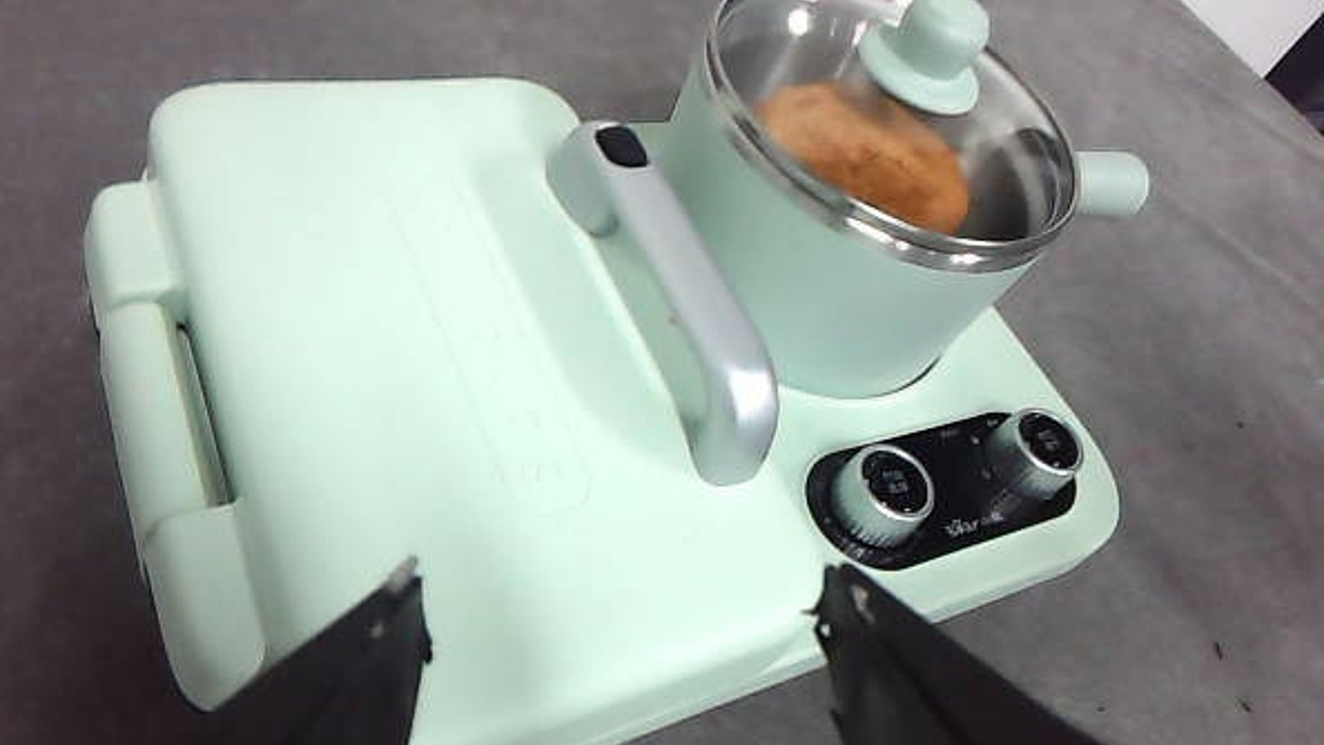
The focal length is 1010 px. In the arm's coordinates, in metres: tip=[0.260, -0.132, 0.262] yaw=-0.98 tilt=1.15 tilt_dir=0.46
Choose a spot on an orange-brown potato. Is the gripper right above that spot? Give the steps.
Orange-brown potato: at (861, 152)
Where the gripper would land: below the image
Gap right in the image ≈ 0.115 m
Gap up in the image ≈ 0.259 m
Image right, in the arm's axes = (cos(yaw), sin(yaw)) = (cos(-0.98), sin(-0.98)) = (0.557, -0.830)
Image up, in the arm's axes = (-sin(yaw), cos(yaw)) = (0.830, 0.557)
Move = gap right × image right + gap up × image up = 0.115 × (0.557, -0.830) + 0.259 × (0.830, 0.557) = (0.279, 0.049) m
Target = tip + move = (0.260, -0.132) + (0.279, 0.049) = (0.539, -0.083) m
Distance to move = √(0.279² + 0.049²) = 0.283 m
Lined up (within 0.02 m)? 0.283 ≥ 0.02, so no
